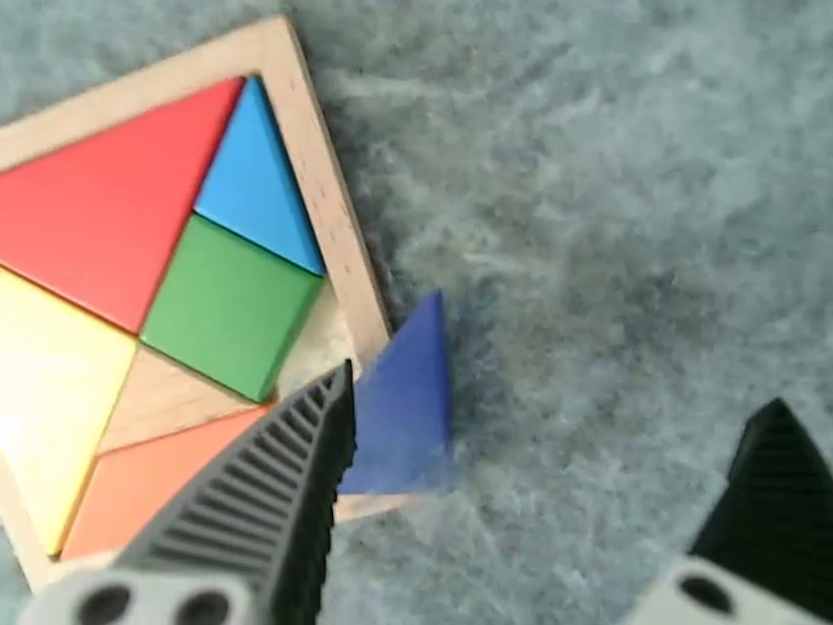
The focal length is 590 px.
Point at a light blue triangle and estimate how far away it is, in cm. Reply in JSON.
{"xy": [253, 177], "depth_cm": 14.1}
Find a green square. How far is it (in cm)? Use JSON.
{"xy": [228, 306], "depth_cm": 14.5}
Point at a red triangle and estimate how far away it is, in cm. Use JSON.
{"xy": [109, 197], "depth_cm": 14.4}
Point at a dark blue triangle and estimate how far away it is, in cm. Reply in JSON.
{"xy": [404, 397], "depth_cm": 14.1}
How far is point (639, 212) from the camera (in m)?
0.140
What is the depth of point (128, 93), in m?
0.141
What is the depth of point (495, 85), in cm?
14.0
